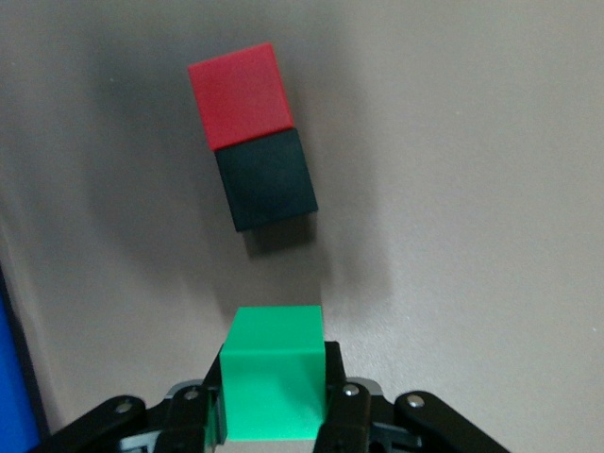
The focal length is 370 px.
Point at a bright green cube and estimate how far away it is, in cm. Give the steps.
Location: (274, 349)
Edge pixels: (222, 374), (325, 372)
Size in the image = √((325 − 222)² + (374 − 372)²) = 103 px
Real size ≈ 3.4 cm
Depth = focal length × real size / size in the image = 370 × 3.4 / 103 = 12.2 cm
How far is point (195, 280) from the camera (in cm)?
18.8
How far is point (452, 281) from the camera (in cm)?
18.6
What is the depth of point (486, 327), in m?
0.19
